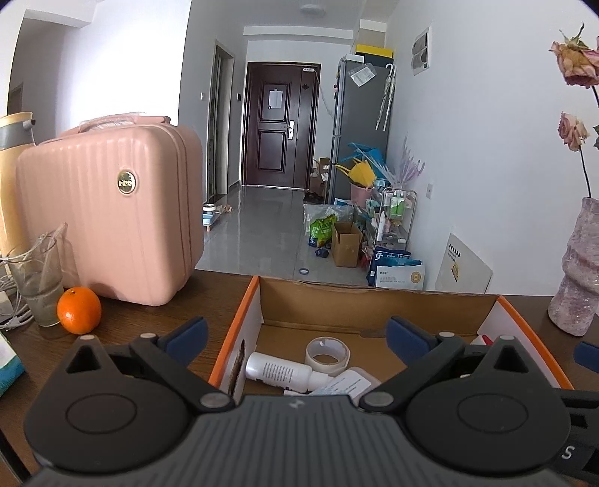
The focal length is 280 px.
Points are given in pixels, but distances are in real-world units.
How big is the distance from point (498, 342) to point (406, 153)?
90.23 inches

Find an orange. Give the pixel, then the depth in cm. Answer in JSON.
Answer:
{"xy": [79, 310], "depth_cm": 25.4}

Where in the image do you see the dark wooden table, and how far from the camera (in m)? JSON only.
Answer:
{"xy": [123, 330], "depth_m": 0.293}

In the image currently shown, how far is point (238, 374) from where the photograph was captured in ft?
0.767

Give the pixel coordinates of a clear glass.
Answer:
(37, 285)

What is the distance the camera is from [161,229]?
289 mm

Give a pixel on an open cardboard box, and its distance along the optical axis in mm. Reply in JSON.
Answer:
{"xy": [239, 337], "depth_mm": 238}

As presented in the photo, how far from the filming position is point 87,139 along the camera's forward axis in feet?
0.774

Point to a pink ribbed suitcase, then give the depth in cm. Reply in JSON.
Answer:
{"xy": [112, 217], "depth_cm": 27.5}

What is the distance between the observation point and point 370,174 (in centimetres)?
231.2

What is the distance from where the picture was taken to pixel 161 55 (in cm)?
189.0

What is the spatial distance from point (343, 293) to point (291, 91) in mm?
4451

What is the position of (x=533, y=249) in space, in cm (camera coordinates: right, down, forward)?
(77.4, -0.1, 67.8)

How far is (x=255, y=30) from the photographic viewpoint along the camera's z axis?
3292 mm

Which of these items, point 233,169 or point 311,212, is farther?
point 233,169

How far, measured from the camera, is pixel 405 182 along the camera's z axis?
204.3 cm

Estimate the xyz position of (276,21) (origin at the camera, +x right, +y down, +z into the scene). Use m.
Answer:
(-0.322, -3.331, 3.078)

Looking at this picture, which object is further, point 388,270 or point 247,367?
point 388,270

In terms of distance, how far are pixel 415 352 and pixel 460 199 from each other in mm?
1371

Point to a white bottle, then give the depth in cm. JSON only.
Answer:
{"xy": [277, 369], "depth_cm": 24.6}

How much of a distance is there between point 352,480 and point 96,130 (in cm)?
37.2

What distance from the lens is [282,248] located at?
2.455m

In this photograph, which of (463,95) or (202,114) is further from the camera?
(202,114)
